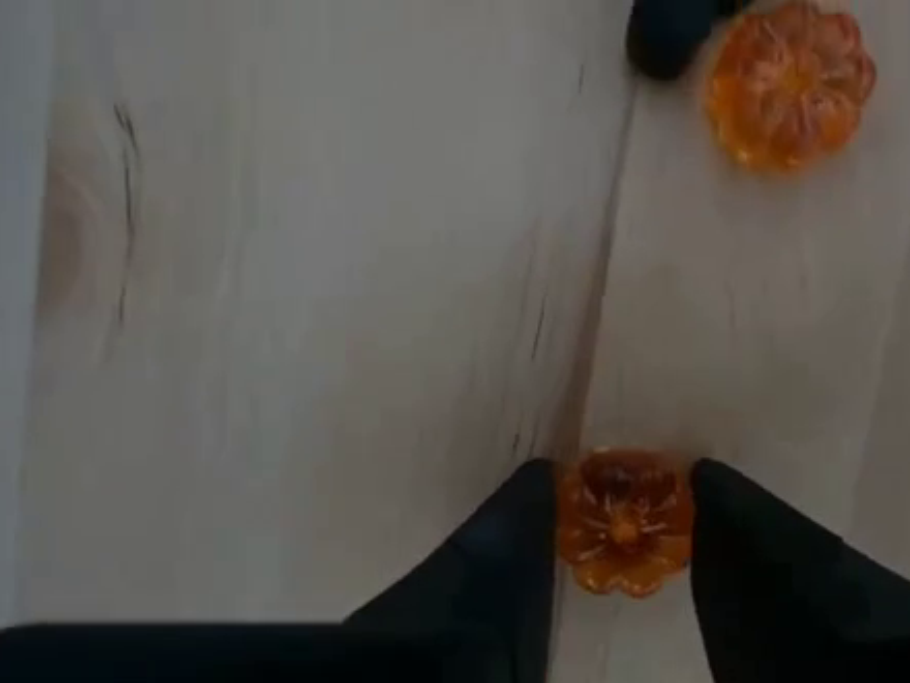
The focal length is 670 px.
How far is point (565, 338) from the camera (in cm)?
11.0
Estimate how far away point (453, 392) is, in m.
0.11
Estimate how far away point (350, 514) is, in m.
0.11
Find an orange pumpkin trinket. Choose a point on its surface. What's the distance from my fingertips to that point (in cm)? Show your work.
Where the fingertips would meet: at (615, 490), depth ≈ 10.9 cm
Orange pumpkin trinket: at (623, 491), depth ≈ 10.4 cm
Forward = object depth − fingertip depth = 10.4 − 10.9 = -0.5 cm
Right of the fingertips ≈ 0.1 cm
Down from the fingertips ≈ -0.1 cm
Straight-line distance = √(forward² + right² + down²) = √((-0.5)² + 0.1² + (-0.1)²) = 0.5 cm
